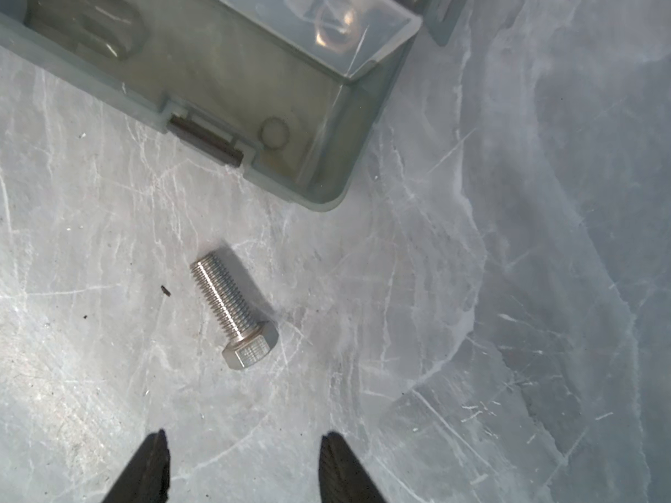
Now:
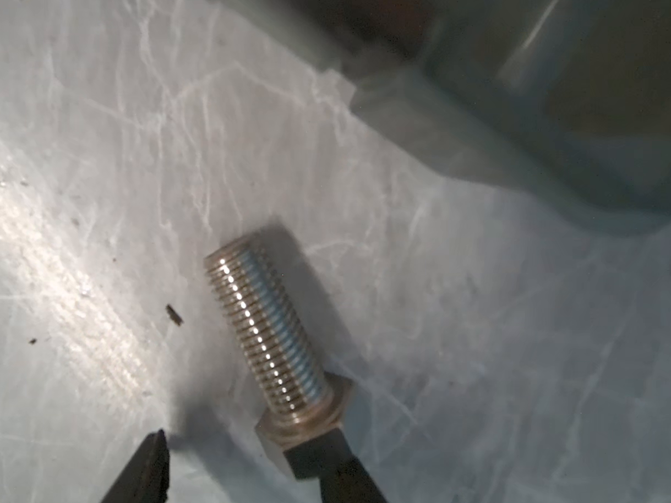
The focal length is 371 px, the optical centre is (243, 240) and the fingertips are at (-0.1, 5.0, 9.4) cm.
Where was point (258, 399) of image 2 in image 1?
[217, 335]
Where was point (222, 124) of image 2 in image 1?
[183, 188]
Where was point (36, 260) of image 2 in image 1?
[87, 269]
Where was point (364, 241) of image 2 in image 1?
[260, 239]
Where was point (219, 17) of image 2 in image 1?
[178, 140]
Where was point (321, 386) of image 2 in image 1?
[251, 322]
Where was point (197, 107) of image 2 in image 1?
[170, 181]
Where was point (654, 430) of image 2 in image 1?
[424, 323]
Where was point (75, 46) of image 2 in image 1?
[108, 157]
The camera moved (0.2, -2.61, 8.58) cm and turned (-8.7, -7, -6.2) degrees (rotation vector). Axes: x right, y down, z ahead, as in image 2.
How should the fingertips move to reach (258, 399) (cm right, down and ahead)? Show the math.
Match in image 1: (217, 335)
Lens distortion: small
Without the rotation = (217, 335) rotated by (8.7, 7, 6.2) degrees = (256, 276)
Disparity in y = 276 - 399 = -123 px
Pixels from centre = 276 - 240 = 36 px
Depth = (focal length * move down - pixels from centre * move ahead) / disparity = (371 * (-2.61) - 36 * 8.58) / (-123) = (-968.31 - 308.88) / (-123) = -1277.19 / (-123) = 10.4 cm
Right of the camera ≈ 0.4 cm
Down from the camera ≈ 4.2 cm
Offset = (right, down, depth) - fingertips = (0.4, 4.2, 10.4) - (-0.1, 5.0, 9.4) = (0.5, -0.8, 1.0) cm
Between the fingers? maybe
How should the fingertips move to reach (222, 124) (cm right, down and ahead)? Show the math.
Match in image 1: (183, 188)
Lens distortion: small
Without the rotation = (183, 188) rotated by (8.7, 7, 6.2) degrees = (237, 126)
Disparity in x = 237 - 222 = 15 px
Pixels from centre = 237 - 243 = -6 px
Depth = (focal length * move right - pixels from centre * move ahead) / disparity = (371 * 0.2 - (-6) * 8.58) / 15 = (74.2 - (-51.48)) / 15 = 125.68 / 15 = 8.4 cm
Right of the camera = (x - centre x) * depth / focal length = (222 - 243) * 8.4 / 371 = -0.5 cm
Down from the camera = (y - centre y) * depth / focal length = (124 - 240) * 8.4 / 371 = -2.6 cm
Offset = (right, down, depth) - fingertips = (-0.5, -2.6, 8.4) - (-0.1, 5.0, 9.4) = (-0.4, -7.6, -1.0) cm
Between the fingers? no
